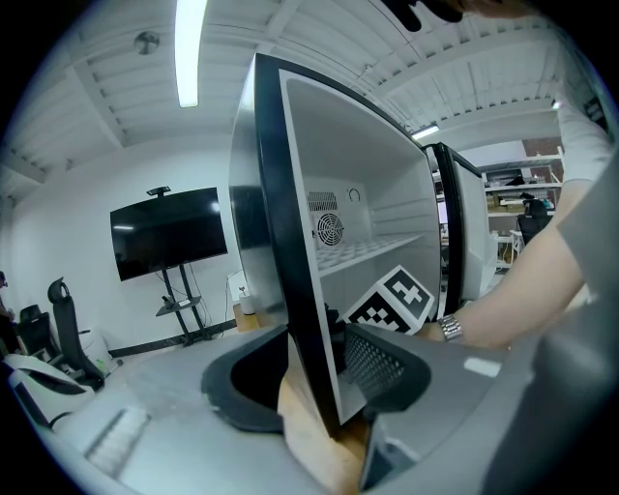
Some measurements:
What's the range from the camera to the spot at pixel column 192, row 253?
~47.1 in
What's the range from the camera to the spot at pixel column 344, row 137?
~7.7 in
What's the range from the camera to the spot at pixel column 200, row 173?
~59.9 in
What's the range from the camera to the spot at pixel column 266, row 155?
~3.2 in
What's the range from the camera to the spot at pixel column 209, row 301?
~61.9 in
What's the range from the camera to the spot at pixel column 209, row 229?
~50.2 in
